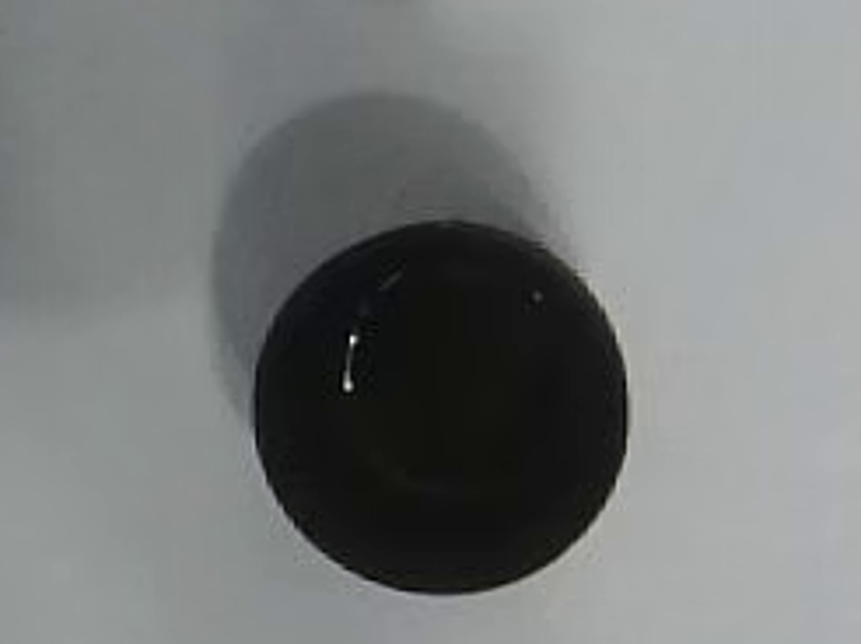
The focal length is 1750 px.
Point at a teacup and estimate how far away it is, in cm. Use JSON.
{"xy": [439, 404], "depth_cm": 23.7}
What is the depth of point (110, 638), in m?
0.28
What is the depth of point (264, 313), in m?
0.26
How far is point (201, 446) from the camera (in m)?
0.27
